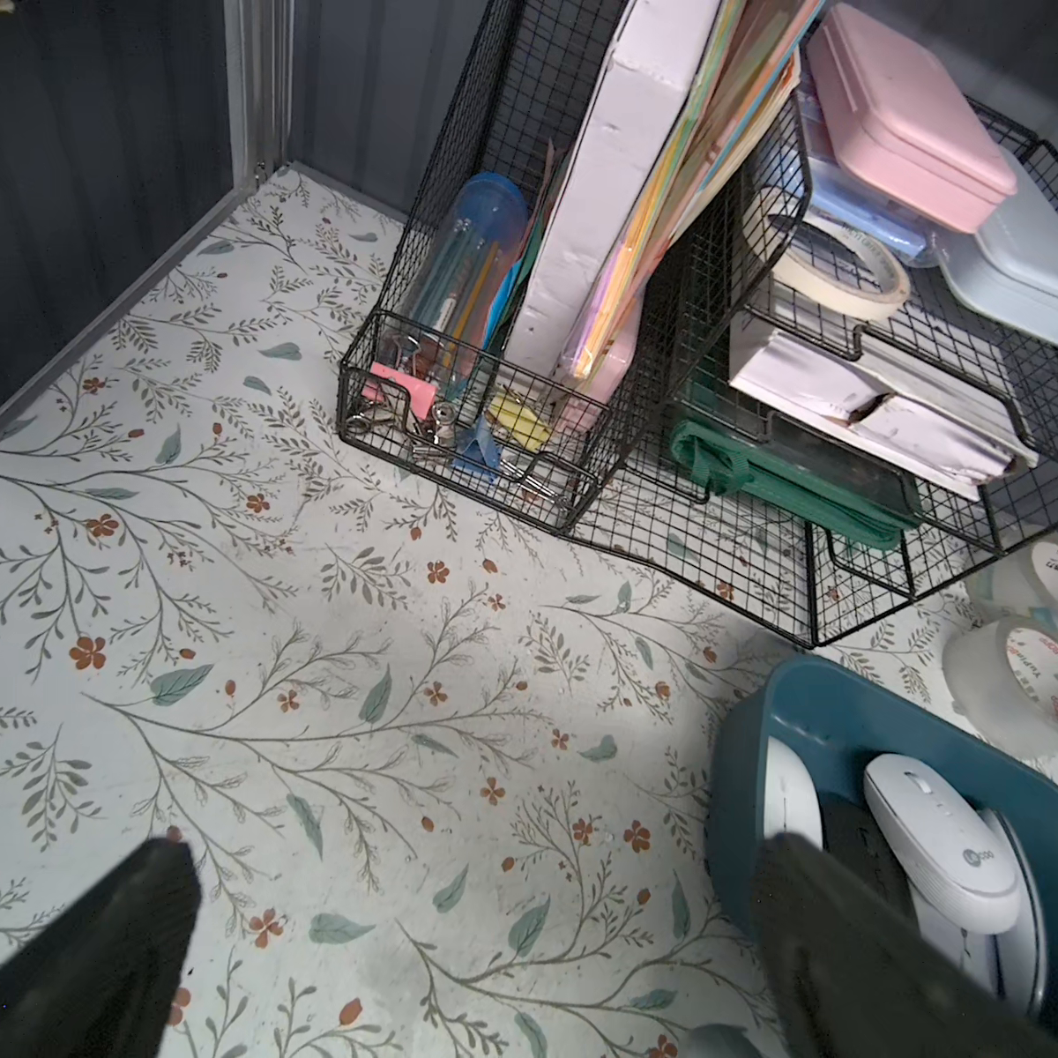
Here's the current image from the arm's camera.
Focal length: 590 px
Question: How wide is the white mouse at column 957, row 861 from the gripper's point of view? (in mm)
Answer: Best guess: 58 mm.

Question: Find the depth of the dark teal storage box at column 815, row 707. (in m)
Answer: Roughly 0.404 m.

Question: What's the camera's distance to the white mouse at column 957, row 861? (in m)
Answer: 0.345 m.

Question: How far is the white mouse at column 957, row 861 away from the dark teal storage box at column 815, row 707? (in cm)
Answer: Around 10.2 cm.

